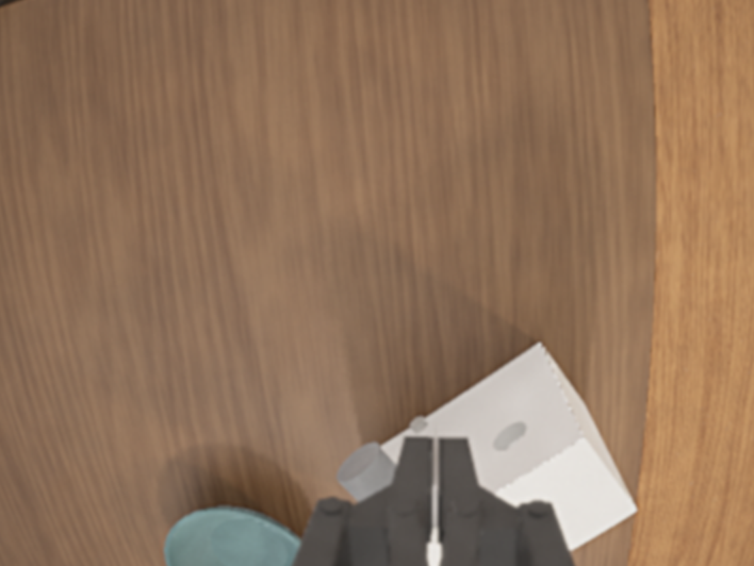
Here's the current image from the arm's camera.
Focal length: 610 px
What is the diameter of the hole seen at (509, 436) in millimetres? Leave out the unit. 28
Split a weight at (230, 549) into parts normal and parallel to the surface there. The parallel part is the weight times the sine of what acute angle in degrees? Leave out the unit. 0
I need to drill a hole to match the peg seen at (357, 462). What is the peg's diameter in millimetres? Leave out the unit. 40
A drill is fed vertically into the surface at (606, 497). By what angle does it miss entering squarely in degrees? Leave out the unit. 0
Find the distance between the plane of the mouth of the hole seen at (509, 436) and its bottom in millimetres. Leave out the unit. 13
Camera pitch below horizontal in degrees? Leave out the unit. 73
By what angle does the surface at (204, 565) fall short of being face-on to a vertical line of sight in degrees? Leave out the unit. 38
